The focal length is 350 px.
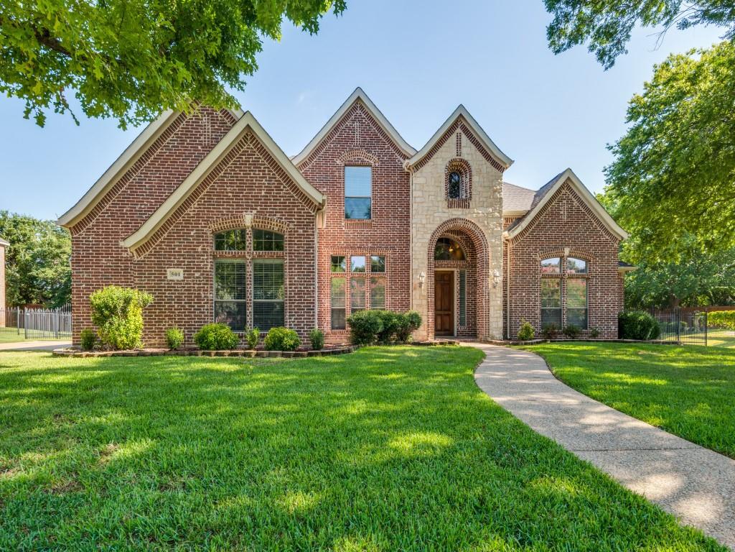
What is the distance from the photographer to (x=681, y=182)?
10570 mm

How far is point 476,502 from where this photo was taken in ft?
8.03

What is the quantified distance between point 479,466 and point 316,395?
2794mm

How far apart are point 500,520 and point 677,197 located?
42.3 ft

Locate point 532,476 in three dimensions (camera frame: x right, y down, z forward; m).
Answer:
(1.31, 1.59, 2.81)

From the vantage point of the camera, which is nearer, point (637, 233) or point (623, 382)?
point (623, 382)

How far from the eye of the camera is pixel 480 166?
552 inches

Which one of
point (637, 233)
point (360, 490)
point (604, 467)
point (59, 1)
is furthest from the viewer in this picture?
point (637, 233)

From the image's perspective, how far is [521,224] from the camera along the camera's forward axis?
1440 centimetres

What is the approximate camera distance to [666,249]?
13.7m

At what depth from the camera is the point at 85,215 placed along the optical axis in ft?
33.9

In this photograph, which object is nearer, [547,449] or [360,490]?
[360,490]

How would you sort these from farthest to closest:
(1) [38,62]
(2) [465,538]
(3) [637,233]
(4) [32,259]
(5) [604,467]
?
(4) [32,259] > (3) [637,233] > (1) [38,62] > (5) [604,467] > (2) [465,538]

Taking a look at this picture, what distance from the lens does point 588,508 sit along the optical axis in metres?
2.39

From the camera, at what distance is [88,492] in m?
2.63

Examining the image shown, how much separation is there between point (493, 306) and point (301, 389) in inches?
406

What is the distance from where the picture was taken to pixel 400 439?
3.52 m

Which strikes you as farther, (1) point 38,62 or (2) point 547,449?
(1) point 38,62

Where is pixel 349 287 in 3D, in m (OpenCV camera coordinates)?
(-0.71, 0.43, 13.78)

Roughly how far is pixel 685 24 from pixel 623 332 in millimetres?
10705

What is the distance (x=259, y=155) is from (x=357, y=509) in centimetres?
980

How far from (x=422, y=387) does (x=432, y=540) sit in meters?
3.75

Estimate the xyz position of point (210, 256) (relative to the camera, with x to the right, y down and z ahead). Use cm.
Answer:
(-446, -56, 1008)
